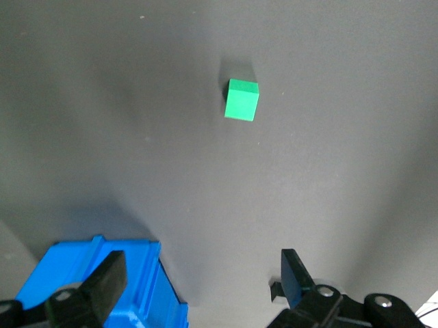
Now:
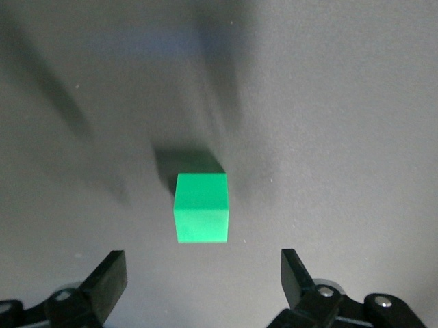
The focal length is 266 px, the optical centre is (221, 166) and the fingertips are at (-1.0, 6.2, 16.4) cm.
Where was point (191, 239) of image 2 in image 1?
[232, 116]
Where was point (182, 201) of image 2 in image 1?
[234, 87]
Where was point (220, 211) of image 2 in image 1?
[254, 94]
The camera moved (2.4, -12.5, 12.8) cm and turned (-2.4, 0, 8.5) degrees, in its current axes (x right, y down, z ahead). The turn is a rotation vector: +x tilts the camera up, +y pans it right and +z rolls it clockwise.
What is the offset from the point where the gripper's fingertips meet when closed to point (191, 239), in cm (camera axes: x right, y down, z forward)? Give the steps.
Same point in image 1: (232, 116)
Lens distortion: small
Without the rotation = (232, 116) rotated by (2.4, 0, -8.5) degrees = (224, 103)
Shift in y = 103 - 239 = -136 px
Pixels from centre = 103 - 166 = -63 px
Depth = (focal length * move down - pixels from centre * move ahead) / shift = (266 * (-12.5) - (-63) * 12.8) / (-136) = (-3325 - (-806.4)) / (-136) = -2518.6 / (-136) = 18.5 cm
Right of the camera = (x - centre x) * depth / focal length = (191 - 221) * 18.5 / 266 = -2.1 cm
Down from the camera = (y - centre y) * depth / focal length = (239 - 166) * 18.5 / 266 = 5.1 cm
From the fingertips = (right, down, depth) - fingertips = (-2.1, 5.1, 18.5) - (-1.0, 6.2, 16.4) = (-1.1, -1.1, 2.1) cm
Is that point where the fingertips would close? no
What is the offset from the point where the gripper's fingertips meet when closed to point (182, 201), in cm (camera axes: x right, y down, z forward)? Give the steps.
Same point in image 1: (234, 87)
Lens distortion: small
Without the rotation = (234, 87) rotated by (2.4, 0, -8.5) degrees = (221, 74)
Shift in y = 74 - 201 = -127 px
Pixels from centre = 74 - 166 = -92 px
Depth = (focal length * move down - pixels from centre * move ahead) / shift = (266 * (-12.5) - (-92) * 12.8) / (-127) = (-3325 - (-1177.6)) / (-127) = -2147.4 / (-127) = 16.9 cm
Right of the camera = (x - centre x) * depth / focal length = (182 - 221) * 16.9 / 266 = -2.5 cm
Down from the camera = (y - centre y) * depth / focal length = (201 - 166) * 16.9 / 266 = 2.2 cm
From the fingertips = (right, down, depth) - fingertips = (-2.5, 2.2, 16.9) - (-1.0, 6.2, 16.4) = (-1.5, -4.0, 0.5) cm
Is that point where the fingertips would close? no
